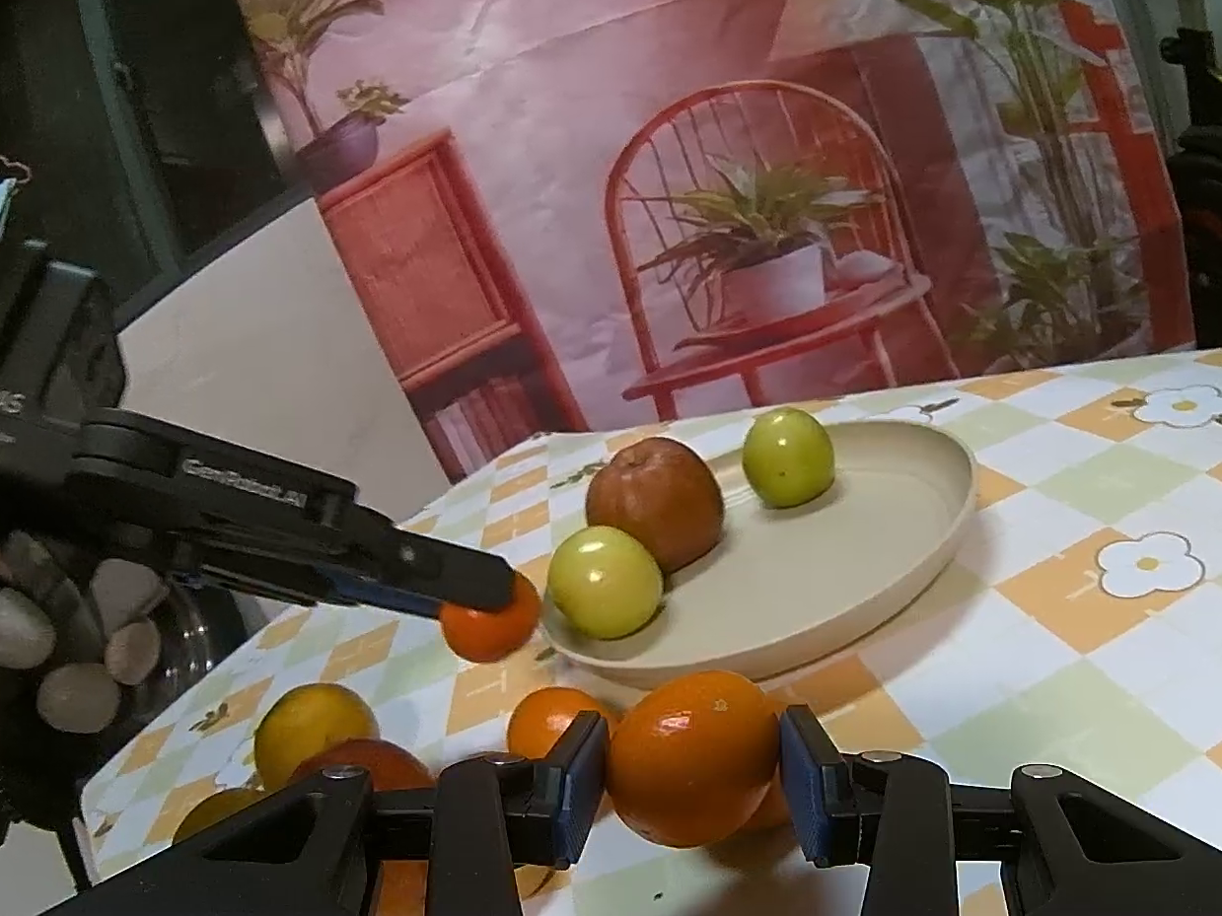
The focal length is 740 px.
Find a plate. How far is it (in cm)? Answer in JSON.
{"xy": [789, 586], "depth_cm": 29.9}
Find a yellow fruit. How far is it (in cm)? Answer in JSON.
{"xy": [319, 715], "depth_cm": 25.6}
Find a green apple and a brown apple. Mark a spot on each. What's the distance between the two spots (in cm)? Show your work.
Green apple: pixel (604, 577), depth ≈ 29.4 cm
Brown apple: pixel (658, 492), depth ≈ 32.7 cm
Offset across the image ≈ 4.2 cm
Depth offset = 32.7 - 29.4 = 3.3 cm
Straight-line distance = √(offset across the image² + depth offset²) = √(4.2² + 3.3²) = 5.3 cm
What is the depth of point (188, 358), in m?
1.132
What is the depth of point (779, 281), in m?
0.947
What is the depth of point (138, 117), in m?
1.029
